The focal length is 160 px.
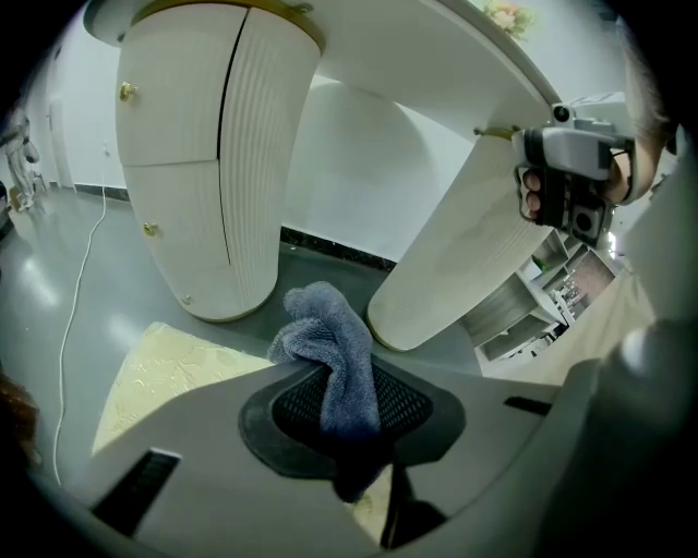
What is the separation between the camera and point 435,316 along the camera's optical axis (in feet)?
1.589

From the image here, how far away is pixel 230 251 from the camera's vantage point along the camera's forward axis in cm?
30.6

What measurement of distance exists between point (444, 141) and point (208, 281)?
0.921 metres

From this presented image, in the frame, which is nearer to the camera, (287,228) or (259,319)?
(259,319)

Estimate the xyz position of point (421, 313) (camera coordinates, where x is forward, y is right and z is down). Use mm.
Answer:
(493, 227, 115)

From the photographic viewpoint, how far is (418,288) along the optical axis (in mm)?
484

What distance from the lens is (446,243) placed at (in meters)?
0.390

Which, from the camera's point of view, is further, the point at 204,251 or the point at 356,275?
the point at 356,275

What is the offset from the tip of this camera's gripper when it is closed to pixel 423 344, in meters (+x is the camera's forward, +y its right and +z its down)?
(0.587, 0.334, 0.262)

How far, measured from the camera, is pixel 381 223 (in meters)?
0.778

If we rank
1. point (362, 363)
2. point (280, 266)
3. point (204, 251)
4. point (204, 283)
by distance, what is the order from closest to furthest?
point (362, 363), point (204, 251), point (204, 283), point (280, 266)

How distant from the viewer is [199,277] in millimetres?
302

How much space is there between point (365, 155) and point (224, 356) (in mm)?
864

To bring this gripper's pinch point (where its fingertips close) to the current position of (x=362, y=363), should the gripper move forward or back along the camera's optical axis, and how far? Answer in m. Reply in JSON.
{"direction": "back", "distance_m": 0.025}

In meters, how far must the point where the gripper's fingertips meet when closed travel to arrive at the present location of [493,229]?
0.406

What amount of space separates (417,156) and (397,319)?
0.645 m

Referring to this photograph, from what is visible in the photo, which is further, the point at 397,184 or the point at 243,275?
the point at 397,184

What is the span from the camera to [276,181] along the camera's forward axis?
313 millimetres

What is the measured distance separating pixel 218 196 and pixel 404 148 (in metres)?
0.654

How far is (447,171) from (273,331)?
3.066 feet

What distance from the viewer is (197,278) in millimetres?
302

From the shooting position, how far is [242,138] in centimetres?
17.8

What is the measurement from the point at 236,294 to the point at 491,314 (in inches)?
51.35

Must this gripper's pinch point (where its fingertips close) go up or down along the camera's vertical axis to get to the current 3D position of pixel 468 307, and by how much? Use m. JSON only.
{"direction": "down", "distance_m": 0.044}

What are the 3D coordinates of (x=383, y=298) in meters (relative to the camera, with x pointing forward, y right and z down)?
(0.604, 0.125, 0.078)

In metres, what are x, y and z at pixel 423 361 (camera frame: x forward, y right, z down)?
(0.638, 0.321, 0.367)

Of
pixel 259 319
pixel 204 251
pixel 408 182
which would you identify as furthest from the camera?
pixel 408 182
